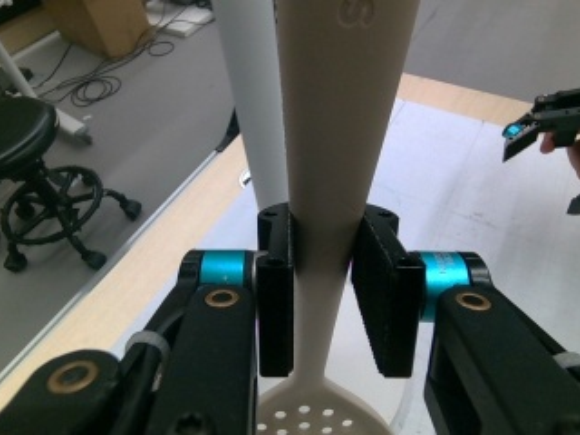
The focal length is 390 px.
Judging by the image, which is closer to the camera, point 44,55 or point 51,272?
point 51,272

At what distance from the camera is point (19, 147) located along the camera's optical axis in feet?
3.191

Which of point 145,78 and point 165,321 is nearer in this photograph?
point 165,321

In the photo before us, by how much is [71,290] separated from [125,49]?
1345 mm

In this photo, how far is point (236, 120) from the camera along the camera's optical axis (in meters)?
1.634

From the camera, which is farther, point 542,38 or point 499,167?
point 542,38

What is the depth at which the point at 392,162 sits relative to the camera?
0.563 m

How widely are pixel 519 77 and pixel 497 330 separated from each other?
1921mm

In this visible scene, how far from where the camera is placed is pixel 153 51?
2.019 m

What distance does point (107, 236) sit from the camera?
133.6cm

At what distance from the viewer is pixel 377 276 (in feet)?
0.276

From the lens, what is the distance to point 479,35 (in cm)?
185.3

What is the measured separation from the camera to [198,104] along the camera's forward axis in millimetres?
1726

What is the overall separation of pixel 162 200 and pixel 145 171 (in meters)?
0.175

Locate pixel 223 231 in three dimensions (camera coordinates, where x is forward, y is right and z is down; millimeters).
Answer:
(511, -86, 18)

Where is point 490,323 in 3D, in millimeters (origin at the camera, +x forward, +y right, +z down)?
(64, 32, 17)

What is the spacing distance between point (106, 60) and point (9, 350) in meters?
1.483
